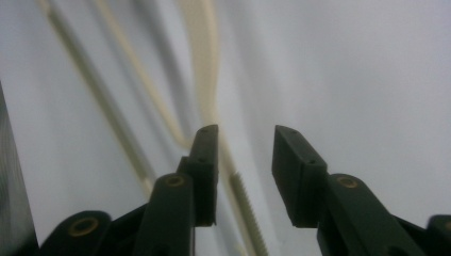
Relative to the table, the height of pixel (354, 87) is 0.0 inches.
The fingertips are 2.4 inches off the table.
